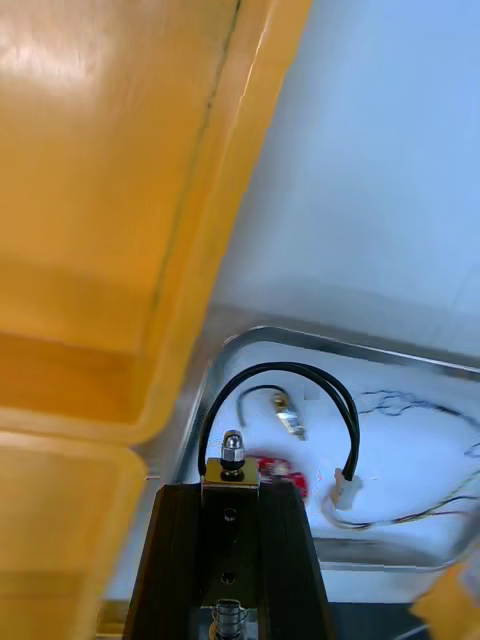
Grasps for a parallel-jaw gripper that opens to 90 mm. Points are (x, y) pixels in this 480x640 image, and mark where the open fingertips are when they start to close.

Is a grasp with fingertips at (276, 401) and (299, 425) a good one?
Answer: No

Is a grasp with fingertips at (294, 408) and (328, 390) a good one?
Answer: No

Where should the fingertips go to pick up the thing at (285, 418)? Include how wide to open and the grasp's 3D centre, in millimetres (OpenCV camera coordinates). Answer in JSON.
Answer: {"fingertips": [[268, 422], [307, 405]], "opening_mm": 35, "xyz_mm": [47, 85, 323]}

